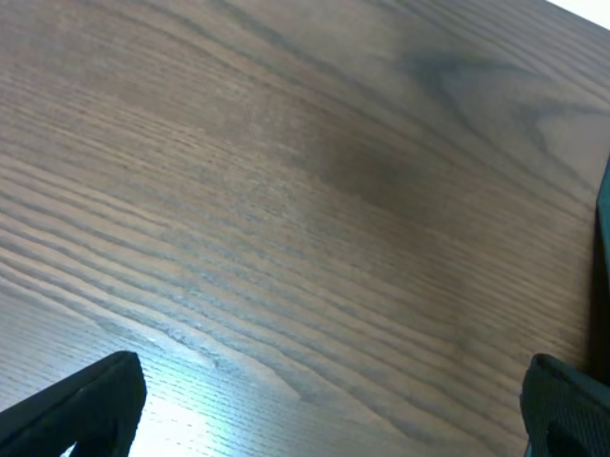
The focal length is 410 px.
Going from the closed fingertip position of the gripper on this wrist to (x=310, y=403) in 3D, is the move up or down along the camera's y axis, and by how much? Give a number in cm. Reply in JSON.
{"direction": "down", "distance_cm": 8.1}

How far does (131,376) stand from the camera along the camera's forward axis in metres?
0.094

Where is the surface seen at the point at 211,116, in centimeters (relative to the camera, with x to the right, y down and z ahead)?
(-6.4, -7.7, 28.7)

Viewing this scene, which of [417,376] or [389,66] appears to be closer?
[417,376]

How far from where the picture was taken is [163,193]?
0.916 feet

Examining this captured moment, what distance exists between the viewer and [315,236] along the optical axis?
0.284 metres

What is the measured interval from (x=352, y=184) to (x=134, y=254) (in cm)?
15.3

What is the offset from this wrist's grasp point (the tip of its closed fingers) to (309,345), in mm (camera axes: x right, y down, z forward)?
(-2, 44, 180)

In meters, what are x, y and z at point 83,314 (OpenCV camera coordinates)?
(-0.139, 0.054, 0.267)

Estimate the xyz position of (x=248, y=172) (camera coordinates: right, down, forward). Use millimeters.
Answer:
(-38, -39, 285)

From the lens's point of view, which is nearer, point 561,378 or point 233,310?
point 561,378

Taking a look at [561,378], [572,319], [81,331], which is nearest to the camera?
[561,378]

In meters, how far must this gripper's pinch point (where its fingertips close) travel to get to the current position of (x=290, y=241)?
0.189

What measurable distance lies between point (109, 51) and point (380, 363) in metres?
0.281

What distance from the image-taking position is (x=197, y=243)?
0.910ft

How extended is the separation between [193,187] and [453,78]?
0.676ft

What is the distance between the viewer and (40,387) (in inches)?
10.26

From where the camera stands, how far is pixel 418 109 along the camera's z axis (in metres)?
0.300

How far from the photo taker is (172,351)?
269 millimetres

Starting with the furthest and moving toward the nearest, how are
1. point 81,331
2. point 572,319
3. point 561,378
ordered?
point 572,319 > point 81,331 > point 561,378

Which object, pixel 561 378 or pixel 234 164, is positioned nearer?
pixel 561 378

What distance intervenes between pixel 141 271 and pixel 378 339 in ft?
0.534

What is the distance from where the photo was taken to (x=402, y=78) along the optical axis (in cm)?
30.1

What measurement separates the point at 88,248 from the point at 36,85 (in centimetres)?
11.4

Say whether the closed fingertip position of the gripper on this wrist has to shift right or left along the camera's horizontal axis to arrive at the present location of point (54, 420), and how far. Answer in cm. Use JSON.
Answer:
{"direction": "left", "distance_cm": 4.6}

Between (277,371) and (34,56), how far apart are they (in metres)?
0.264

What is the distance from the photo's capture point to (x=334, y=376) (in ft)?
0.900
